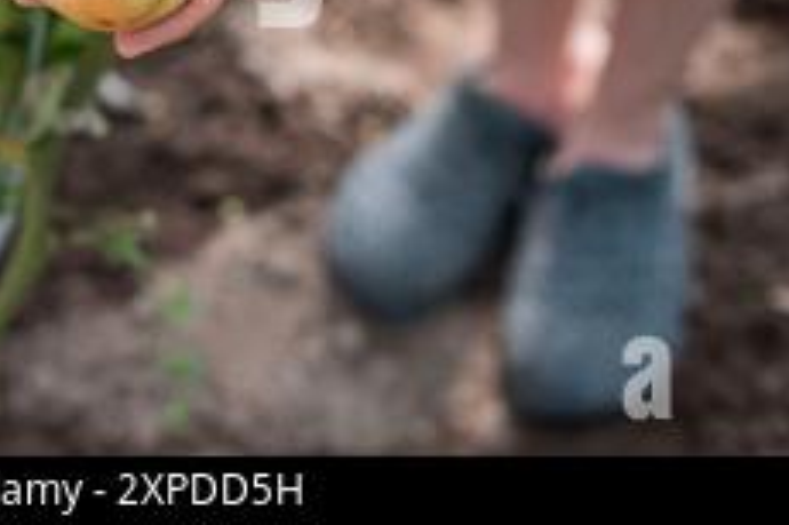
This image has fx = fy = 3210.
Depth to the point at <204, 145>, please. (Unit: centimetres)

179.6 centimetres, roughly.

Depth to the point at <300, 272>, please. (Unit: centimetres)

174.7 centimetres, roughly.

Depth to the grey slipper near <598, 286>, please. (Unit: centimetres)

170.4 centimetres, roughly.

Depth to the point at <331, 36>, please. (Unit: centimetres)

187.3 centimetres, roughly.

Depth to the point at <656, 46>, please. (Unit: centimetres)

165.7 centimetres, roughly.

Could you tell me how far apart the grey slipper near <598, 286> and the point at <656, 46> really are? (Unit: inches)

roughly 5.5 inches

